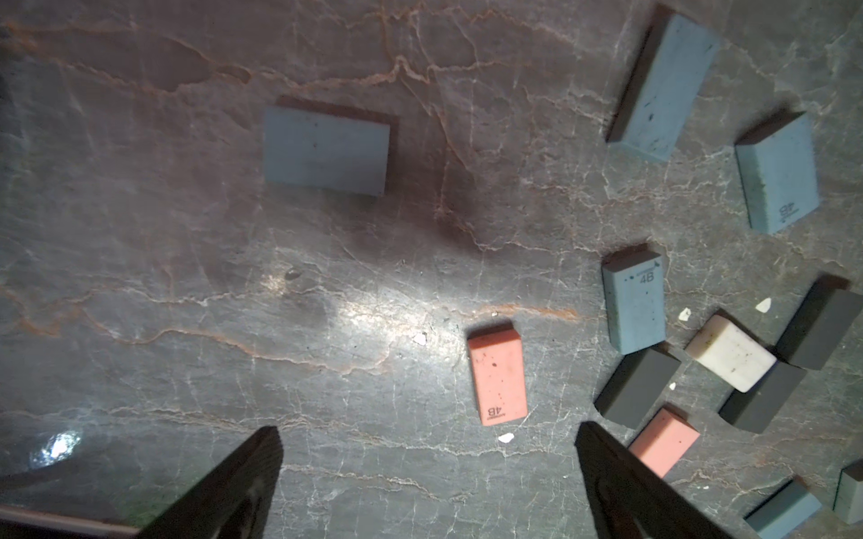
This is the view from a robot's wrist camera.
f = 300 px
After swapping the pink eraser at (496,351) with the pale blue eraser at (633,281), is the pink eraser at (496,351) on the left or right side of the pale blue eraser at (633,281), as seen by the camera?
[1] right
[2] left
1

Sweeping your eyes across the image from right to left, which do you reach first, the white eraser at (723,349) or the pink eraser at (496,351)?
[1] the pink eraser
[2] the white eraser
2

